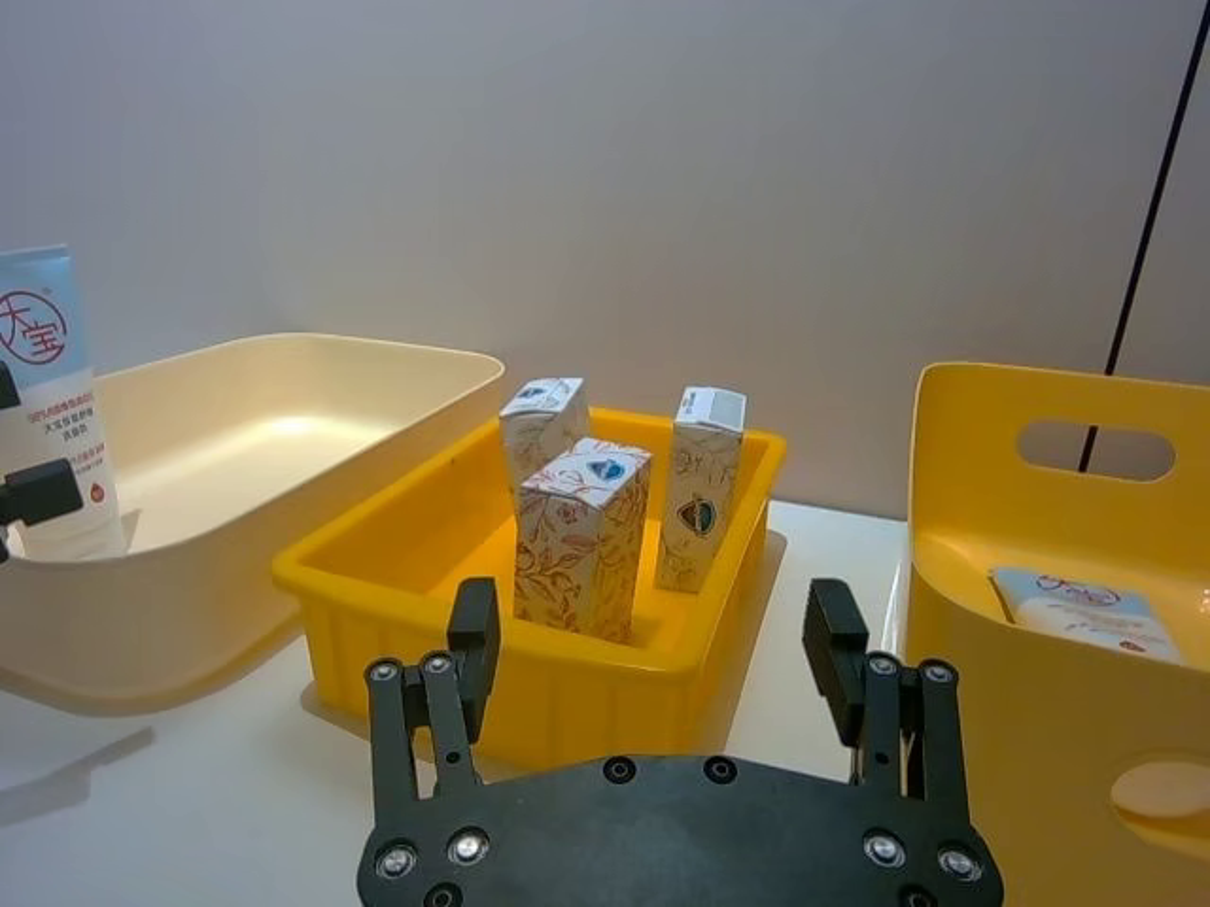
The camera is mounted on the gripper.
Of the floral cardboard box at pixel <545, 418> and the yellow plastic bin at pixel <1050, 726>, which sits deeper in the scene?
floral cardboard box
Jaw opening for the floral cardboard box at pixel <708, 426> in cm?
3.3
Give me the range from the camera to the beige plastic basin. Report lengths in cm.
58.0
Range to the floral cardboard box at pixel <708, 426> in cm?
36.9
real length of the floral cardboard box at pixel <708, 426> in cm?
11.1
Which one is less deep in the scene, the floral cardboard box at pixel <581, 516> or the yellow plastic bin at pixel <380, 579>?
floral cardboard box
